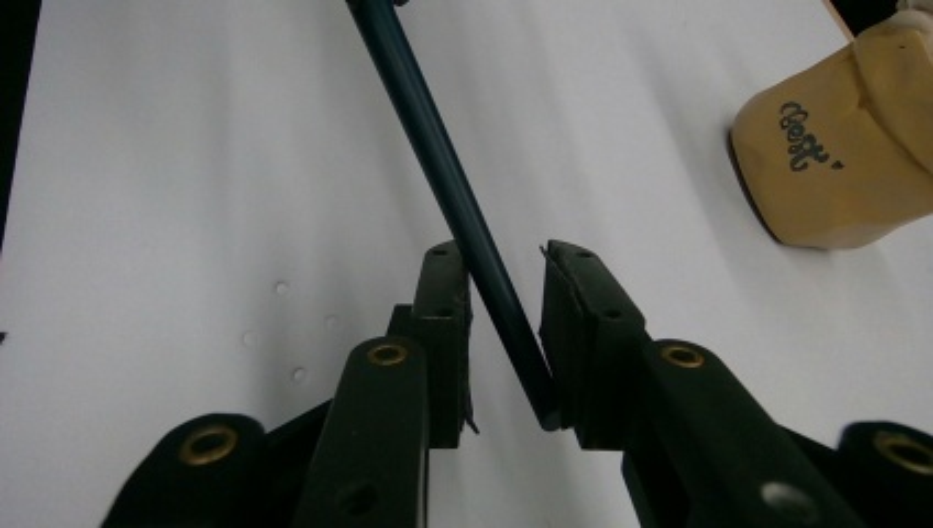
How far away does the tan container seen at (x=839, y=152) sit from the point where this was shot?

7.3 inches

